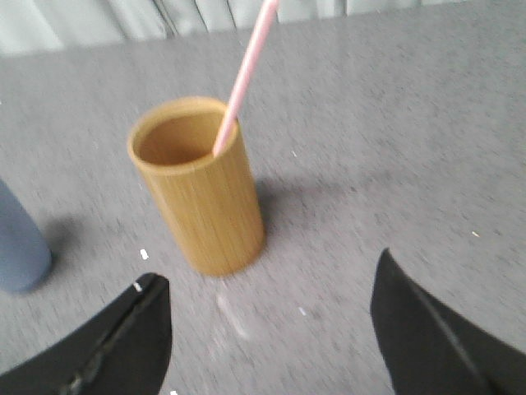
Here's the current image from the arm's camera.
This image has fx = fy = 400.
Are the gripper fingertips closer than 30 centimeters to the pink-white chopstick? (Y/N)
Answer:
Y.
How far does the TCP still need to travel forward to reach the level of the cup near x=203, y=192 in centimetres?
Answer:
16.0
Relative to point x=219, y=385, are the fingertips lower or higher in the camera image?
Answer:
Higher.
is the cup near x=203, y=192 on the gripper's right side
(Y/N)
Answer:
N.
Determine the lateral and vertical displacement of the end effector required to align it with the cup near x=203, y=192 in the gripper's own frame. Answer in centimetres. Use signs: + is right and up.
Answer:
-4.3, -3.0
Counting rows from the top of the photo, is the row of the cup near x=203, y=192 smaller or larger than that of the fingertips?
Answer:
Smaller.
